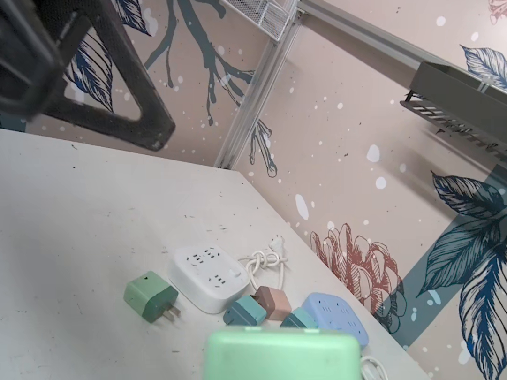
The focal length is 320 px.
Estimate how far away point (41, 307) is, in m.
0.306
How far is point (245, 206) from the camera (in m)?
0.726
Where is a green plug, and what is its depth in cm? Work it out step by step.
Position in the image: (150, 298)
Opposite edges: (133, 280), (174, 317)
Size in pixels = √((174 − 133)² + (317 − 280)²) = 55 px
True size ≈ 6.4 cm
Distance from the camera = focal length × true size ÷ size in pixels = 320 × 6.4 ÷ 55 = 37.2 cm
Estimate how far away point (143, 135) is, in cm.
14.1
